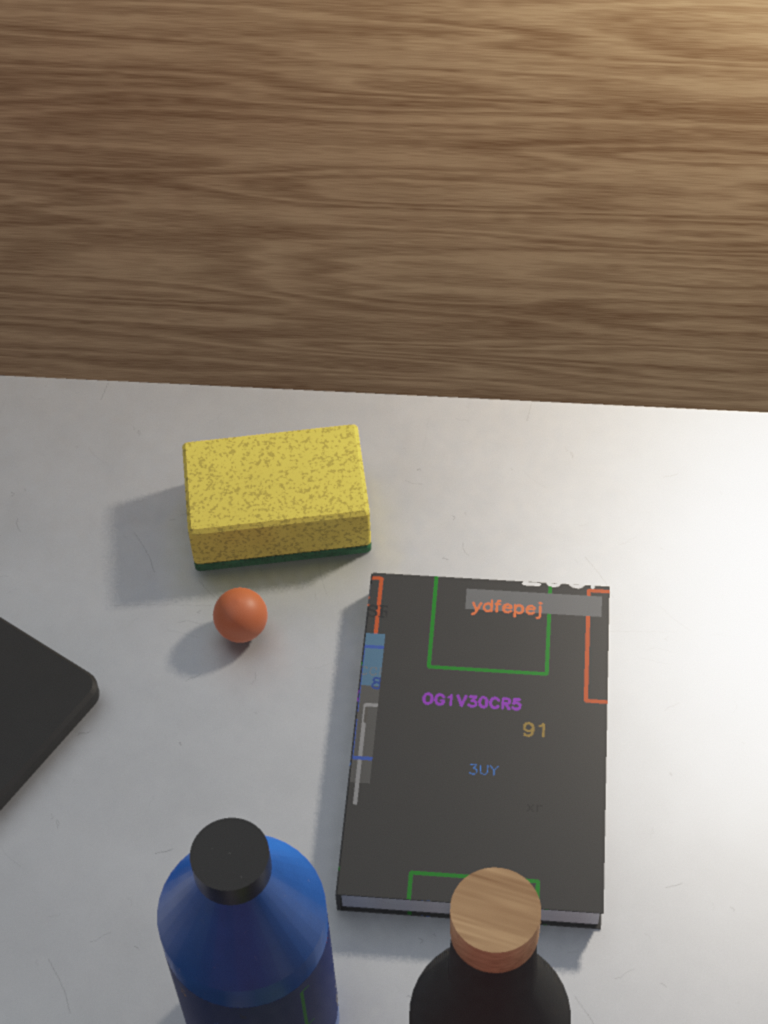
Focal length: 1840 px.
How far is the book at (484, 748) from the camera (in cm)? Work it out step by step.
True size: about 12.2 cm
Edge pixels: (353, 739), (606, 758)
Apparent size = sqrt((606 - 353)^2 + (758 - 739)^2) = 254 px
Distance from the camera = focal length * true size / apparent size = 1840 * 12.2 / 254 = 88.4 cm
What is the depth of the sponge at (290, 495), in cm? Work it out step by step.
True size: about 9.3 cm
Edge pixels: (186, 507), (365, 487)
Apparent size = sqrt((365 - 186)^2 + (507 - 487)^2) = 180 px
Distance from the camera = focal length * true size / apparent size = 1840 * 9.3 / 180 = 95.1 cm
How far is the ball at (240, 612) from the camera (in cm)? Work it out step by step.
True size: about 2.7 cm
Edge pixels: (240, 588), (240, 642)
Apparent size = 642 - 588 = 54 px
Distance from the camera = focal length * true size / apparent size = 1840 * 2.7 / 54 = 92.0 cm
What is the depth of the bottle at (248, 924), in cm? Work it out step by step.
True size: about 6.6 cm
Edge pixels: (159, 935), (327, 915)
Apparent size = sqrt((327 - 159)^2 + (935 - 915)^2) = 169 px
Distance from the camera = focal length * true size / apparent size = 1840 * 6.6 / 169 = 71.9 cm
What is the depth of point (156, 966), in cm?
84.0
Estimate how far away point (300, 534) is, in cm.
95.2
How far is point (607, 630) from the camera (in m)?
0.920
